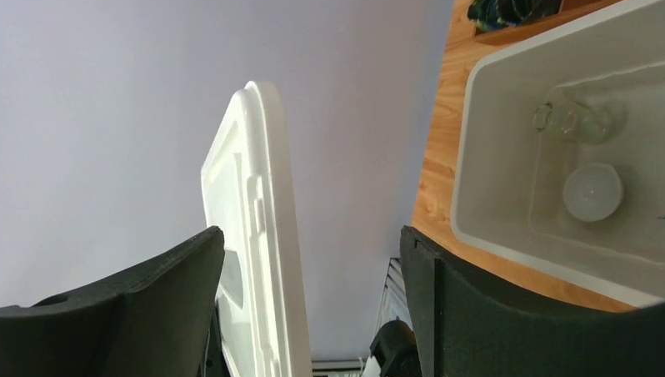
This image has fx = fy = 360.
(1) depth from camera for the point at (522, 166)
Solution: Around 0.441m.
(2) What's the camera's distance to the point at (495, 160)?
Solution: Approximately 0.435m.
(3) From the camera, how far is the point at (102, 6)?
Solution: Maybe 0.638m.
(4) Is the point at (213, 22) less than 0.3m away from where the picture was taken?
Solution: No
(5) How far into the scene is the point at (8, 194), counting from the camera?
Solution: Around 0.677m.
